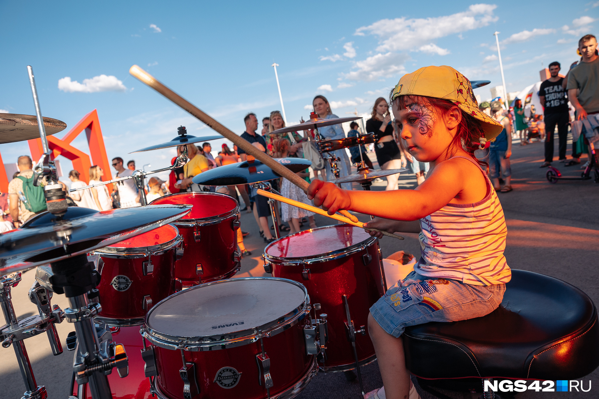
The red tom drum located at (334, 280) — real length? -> Roughly 37 cm.
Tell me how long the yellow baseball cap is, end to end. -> Roughly 21 cm.
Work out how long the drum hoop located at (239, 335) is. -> Roughly 31 cm.
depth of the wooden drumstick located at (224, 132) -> Roughly 62 cm.
